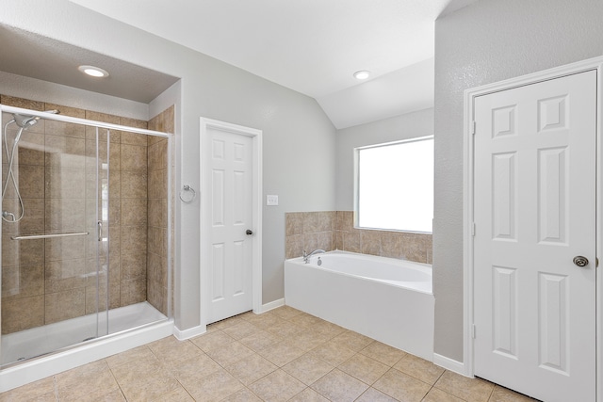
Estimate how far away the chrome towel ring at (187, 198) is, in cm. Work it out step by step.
Opposite edges: (187, 184), (187, 204)
Physical span ≈ 17.9 cm
Span in the image = 204 − 184 = 20 px
Focal length ≈ 280 px
Depth = focal length × physical span / span in the image = 280 × 17.9 / 20 = 250.6 cm
